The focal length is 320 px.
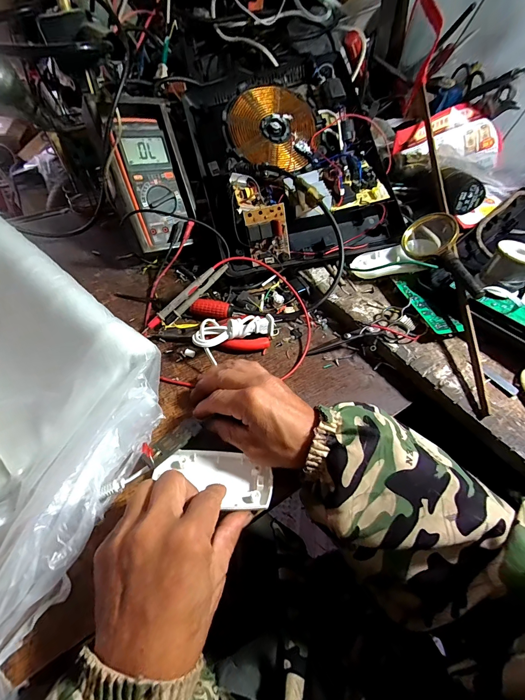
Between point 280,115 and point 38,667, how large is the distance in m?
0.672

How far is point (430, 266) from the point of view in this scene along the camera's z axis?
40.0 cm

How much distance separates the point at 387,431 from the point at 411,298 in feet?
0.698

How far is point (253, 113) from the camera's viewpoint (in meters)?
0.486

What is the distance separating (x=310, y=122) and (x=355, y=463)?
519 millimetres

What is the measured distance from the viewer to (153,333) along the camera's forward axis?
404mm

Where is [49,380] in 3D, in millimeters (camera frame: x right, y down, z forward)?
(-200, 29, 297)

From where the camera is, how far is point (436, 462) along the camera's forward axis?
291 millimetres

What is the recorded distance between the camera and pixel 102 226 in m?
0.547

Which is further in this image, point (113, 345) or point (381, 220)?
point (381, 220)

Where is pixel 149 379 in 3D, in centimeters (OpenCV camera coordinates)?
(-11.5, 3.0, 32.2)

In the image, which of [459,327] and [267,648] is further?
[267,648]

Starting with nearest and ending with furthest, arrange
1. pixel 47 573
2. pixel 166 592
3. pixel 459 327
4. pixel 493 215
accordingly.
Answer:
pixel 166 592 → pixel 47 573 → pixel 459 327 → pixel 493 215

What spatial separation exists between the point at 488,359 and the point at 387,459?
21.6 centimetres

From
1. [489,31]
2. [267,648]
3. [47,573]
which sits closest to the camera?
[47,573]

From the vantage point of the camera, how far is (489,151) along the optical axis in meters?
0.588

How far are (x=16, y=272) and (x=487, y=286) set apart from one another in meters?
0.525

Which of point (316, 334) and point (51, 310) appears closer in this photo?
point (51, 310)

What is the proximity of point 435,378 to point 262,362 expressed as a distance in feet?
0.667

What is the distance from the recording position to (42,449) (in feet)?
0.910

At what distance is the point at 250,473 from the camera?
309mm

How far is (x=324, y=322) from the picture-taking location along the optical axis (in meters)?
0.445

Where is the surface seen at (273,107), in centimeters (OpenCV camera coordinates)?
(1.7, -37.9, 49.3)
